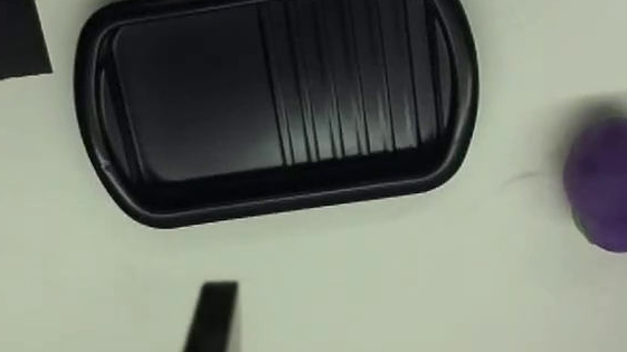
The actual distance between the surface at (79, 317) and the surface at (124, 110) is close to 172 mm.
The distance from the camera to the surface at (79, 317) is 620 mm.
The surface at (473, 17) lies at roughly 542 mm from the camera.
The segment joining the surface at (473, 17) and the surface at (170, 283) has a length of 288 mm.
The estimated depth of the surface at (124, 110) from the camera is 561 mm.
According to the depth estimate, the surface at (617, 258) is 600 mm from the camera.
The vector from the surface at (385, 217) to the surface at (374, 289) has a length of 59 mm.
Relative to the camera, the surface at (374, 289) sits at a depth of 611 mm.
